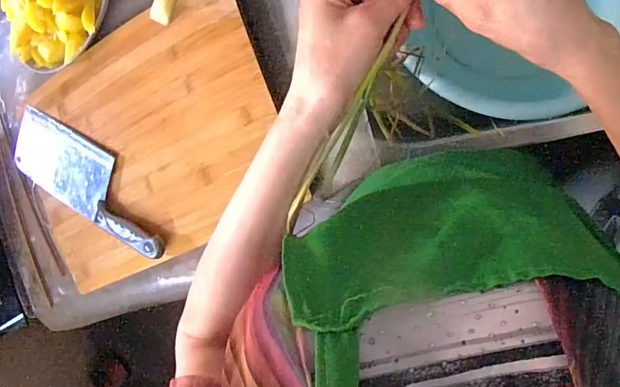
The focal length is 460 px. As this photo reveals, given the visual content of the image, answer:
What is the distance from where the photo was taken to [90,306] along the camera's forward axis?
2.097 feet

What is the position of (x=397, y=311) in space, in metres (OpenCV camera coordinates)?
(0.041, 0.058, 0.216)

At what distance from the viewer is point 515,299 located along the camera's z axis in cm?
19.8

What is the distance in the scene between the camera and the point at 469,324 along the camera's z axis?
0.669 feet

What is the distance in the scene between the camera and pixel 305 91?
27.4 cm

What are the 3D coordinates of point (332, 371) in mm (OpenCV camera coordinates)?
(8, 82, 201)

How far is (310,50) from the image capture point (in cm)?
26.9

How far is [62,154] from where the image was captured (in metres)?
0.55

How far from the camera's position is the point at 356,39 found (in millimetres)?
256

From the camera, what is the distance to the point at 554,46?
0.22m

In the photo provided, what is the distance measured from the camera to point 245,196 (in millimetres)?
310
